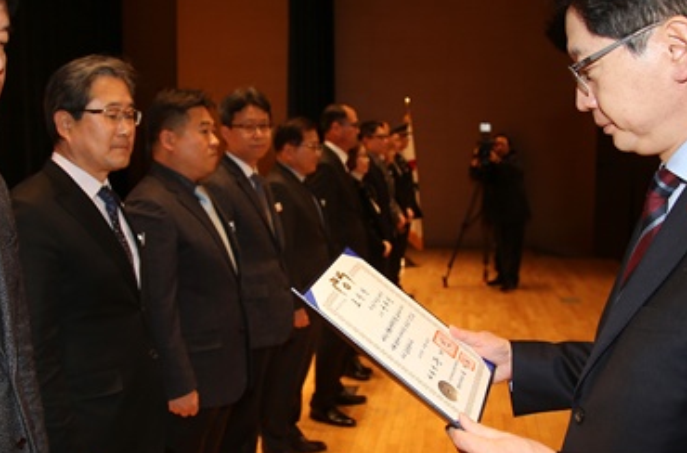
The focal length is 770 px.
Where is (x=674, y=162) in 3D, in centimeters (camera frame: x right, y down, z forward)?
(49, -9, 116)

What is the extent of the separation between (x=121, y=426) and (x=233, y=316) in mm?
788

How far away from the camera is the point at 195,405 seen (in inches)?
93.8

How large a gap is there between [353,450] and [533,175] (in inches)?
311

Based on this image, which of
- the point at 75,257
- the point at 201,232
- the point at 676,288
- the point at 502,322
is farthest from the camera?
the point at 502,322

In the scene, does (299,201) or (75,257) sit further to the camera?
(299,201)

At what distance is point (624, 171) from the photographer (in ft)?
34.2

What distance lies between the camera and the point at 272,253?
3295 millimetres

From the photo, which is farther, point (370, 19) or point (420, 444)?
point (370, 19)

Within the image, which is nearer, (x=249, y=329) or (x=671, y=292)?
(x=671, y=292)

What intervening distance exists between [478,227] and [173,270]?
32.2 ft

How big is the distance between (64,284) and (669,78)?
1.42 metres

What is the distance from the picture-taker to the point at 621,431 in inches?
42.5

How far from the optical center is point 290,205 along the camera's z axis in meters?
4.07

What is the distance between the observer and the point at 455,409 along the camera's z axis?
4.10 feet

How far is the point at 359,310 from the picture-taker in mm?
1400

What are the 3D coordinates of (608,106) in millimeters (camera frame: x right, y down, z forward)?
(397, -181, 1181)

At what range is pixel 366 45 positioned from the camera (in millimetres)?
11659

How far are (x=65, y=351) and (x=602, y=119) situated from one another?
1362 millimetres

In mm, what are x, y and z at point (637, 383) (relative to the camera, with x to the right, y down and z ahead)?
(395, 211, 1060)

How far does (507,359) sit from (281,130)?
9.29 feet

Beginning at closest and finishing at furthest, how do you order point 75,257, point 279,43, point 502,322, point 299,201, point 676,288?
point 676,288
point 75,257
point 299,201
point 502,322
point 279,43

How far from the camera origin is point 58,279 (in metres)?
1.86
